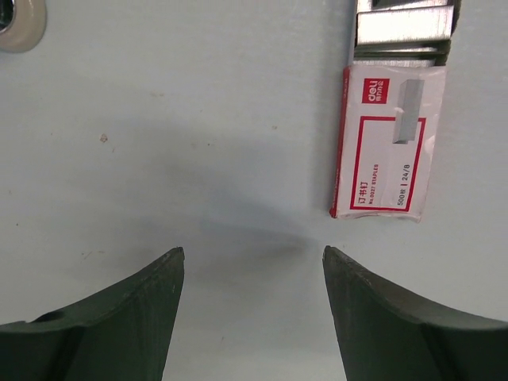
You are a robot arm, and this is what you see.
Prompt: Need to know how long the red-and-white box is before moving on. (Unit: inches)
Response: 2.5

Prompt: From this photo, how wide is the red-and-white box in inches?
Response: 1.5

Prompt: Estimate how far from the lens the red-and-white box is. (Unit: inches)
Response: 4.9

